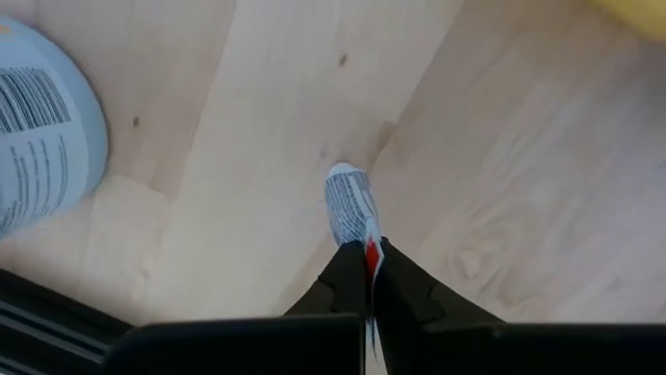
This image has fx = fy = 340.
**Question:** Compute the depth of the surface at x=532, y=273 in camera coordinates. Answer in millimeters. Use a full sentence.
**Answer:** In this image, the depth of the surface at x=532, y=273 is roughly 193 millimetres.

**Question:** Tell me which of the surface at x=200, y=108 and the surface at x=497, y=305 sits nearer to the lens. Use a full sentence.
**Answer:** Of the surface at x=200, y=108 and the surface at x=497, y=305, the camera is closer to the surface at x=200, y=108.

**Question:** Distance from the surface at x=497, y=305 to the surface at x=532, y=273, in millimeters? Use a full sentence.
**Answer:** The distance from the surface at x=532, y=273 to the surface at x=497, y=305 is 29 millimetres.

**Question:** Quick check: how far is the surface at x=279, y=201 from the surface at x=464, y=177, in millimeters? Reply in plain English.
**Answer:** Straight-line distance, the surface at x=279, y=201 to the surface at x=464, y=177: 100 millimetres.

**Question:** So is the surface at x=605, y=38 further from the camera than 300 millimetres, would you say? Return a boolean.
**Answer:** false

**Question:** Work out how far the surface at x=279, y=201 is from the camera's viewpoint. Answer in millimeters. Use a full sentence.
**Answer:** The surface at x=279, y=201 has a depth from the camera of 189 millimetres.

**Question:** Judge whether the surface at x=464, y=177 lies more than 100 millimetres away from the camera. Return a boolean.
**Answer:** true

